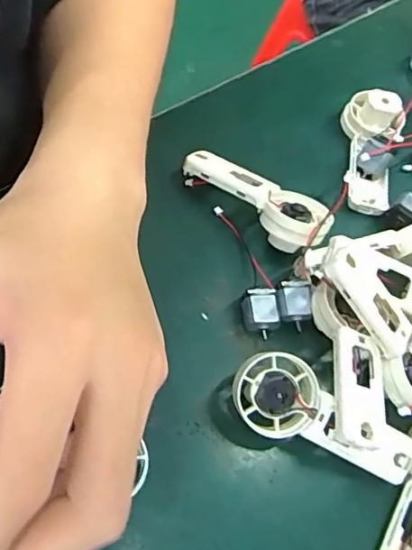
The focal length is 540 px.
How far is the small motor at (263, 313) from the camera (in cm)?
29.1
